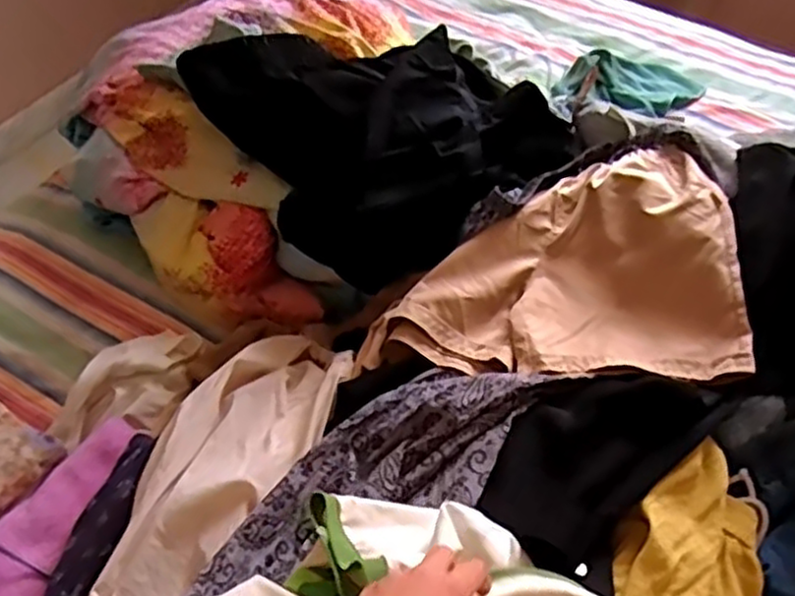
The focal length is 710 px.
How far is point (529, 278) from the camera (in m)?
0.768
